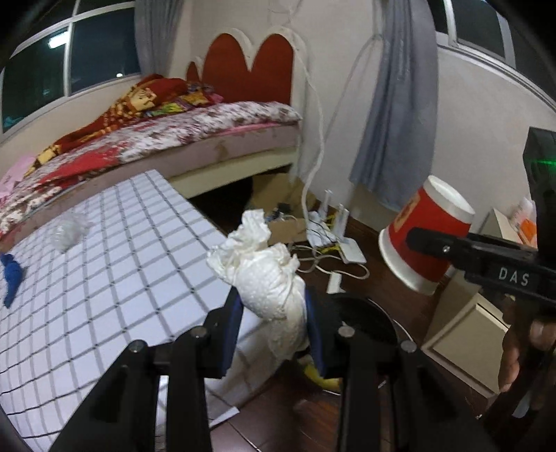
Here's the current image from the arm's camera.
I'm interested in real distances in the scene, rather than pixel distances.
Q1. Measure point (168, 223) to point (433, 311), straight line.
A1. 952 mm

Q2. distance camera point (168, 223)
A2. 312 mm

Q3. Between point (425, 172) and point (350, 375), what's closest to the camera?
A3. Point (350, 375)

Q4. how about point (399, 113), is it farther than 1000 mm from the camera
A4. No

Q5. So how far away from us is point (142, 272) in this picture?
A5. 233 mm

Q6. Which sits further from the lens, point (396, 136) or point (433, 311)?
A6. Point (433, 311)

